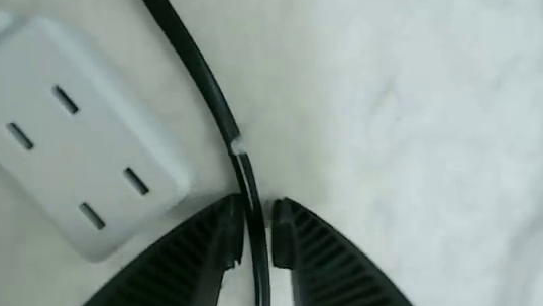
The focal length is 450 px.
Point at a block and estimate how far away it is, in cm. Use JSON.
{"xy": [68, 140], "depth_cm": 12.1}
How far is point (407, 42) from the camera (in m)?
0.13
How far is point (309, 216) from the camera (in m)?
0.12
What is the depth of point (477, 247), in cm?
14.1
